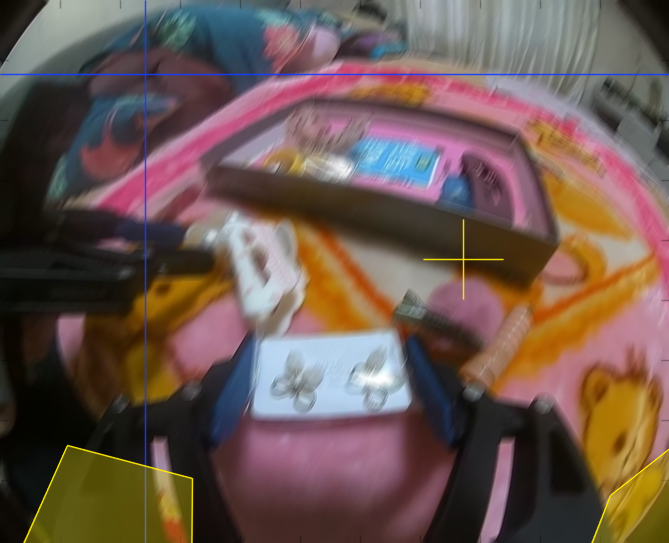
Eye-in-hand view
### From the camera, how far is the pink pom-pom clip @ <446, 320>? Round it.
0.11 m

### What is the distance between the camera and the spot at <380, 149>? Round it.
0.26 m

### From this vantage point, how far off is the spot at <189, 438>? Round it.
0.05 m

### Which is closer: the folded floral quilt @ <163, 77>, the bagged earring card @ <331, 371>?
The bagged earring card

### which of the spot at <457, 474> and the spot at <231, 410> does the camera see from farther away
The spot at <231, 410>

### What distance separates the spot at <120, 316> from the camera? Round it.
0.15 m

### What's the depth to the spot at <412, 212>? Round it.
0.15 m

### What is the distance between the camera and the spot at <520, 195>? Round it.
0.21 m

